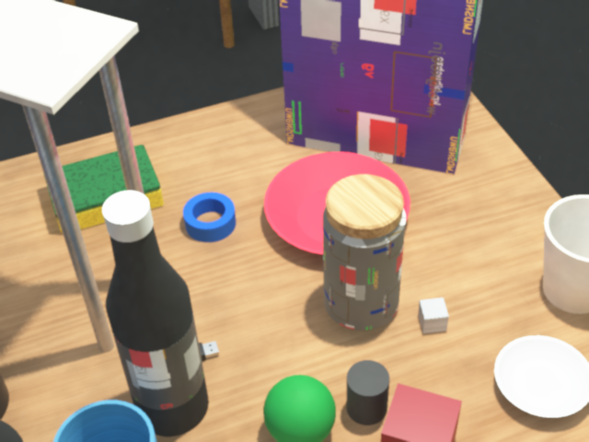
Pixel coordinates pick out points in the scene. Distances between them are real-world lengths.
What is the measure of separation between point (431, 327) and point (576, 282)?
12.7cm

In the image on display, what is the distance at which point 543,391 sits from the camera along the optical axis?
2.449 ft

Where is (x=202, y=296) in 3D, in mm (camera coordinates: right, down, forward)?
(-83, 68, 833)

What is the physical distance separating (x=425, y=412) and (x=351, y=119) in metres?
0.344

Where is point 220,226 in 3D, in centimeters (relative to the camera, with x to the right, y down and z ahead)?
(-7.0, 0.5, 86.7)

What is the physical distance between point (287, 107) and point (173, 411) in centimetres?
35.8

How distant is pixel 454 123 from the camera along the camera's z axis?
88.6cm

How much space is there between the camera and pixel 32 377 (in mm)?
778

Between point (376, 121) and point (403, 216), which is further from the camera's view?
point (376, 121)

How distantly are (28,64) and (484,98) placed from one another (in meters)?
1.758

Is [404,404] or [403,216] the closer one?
[404,404]

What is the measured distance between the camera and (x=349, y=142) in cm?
94.4

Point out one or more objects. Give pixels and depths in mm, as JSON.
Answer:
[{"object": "bowl", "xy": [543, 376], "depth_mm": 757}]

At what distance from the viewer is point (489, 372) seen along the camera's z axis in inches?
30.16

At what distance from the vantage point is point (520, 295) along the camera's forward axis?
0.822 metres

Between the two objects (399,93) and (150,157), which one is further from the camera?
(150,157)

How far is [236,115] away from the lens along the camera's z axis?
39.72 inches

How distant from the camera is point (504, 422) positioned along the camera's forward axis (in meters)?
0.733
